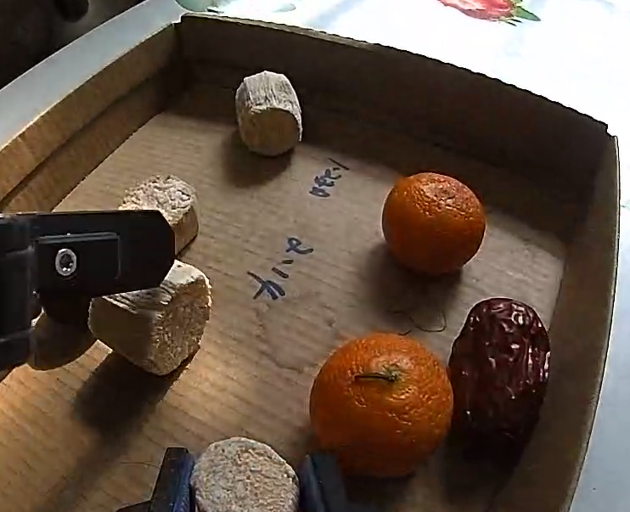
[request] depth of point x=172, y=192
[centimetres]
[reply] About 17.3 cm.
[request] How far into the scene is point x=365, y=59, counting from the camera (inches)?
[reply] About 8.1 in.
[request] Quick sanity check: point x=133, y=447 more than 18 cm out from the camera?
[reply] No.
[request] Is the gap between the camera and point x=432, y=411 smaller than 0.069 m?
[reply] No.
